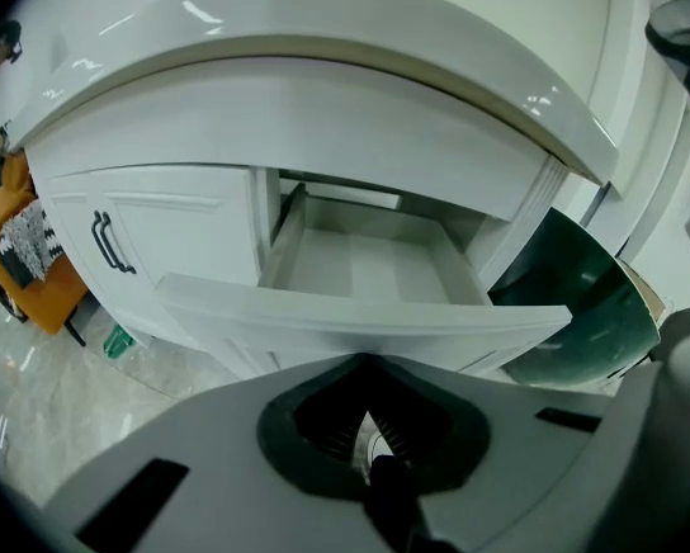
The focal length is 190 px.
Q1. Can you estimate how far point (425, 222) is from point (436, 166) (centimeters)? Answer in a sentence.
A1. It comes to 16.0 cm.

Q2. Report the depth value at point (426, 246). (Unit: centimeters) Tell me briefly.
A2. Roughly 30.7 cm from the viewpoint.

Q3. Which has the lower depth value, the pulled-out drawer @ (363, 263) or point (358, 363)? Answer in a sentence.
A3. Point (358, 363) is closest.

Q4. Which is nearer to us in this shot, point (425, 222) or point (429, 330)? Tell me briefly.
A4. point (429, 330)

